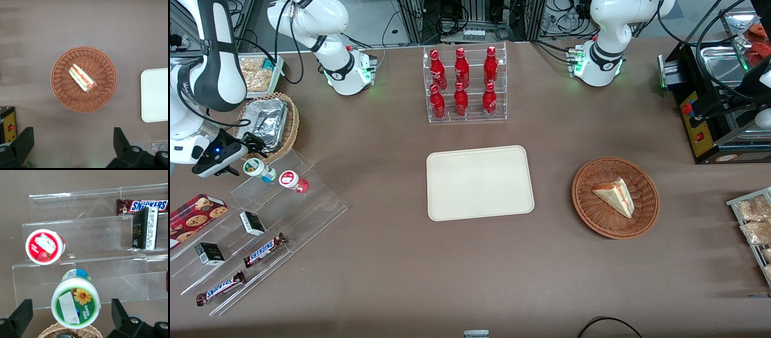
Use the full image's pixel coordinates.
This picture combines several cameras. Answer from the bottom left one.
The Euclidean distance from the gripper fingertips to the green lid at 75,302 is 10 millimeters.
